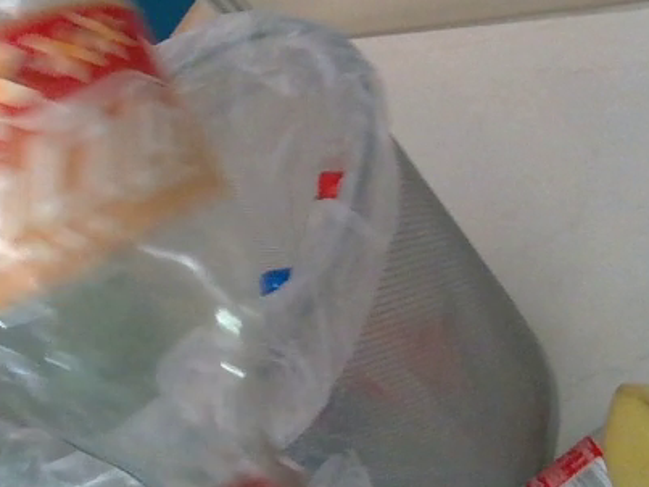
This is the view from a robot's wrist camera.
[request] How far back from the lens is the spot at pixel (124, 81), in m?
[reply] Roughly 0.116 m.
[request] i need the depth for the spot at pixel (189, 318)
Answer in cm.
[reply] Depth: 12.6 cm.
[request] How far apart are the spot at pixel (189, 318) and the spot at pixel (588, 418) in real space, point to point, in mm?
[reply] Roughly 365 mm.
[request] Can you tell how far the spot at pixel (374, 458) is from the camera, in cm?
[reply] Somewhere near 29.5 cm.
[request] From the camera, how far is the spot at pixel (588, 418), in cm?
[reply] Its depth is about 42.1 cm.
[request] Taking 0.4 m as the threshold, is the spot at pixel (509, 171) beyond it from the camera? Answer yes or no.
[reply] yes
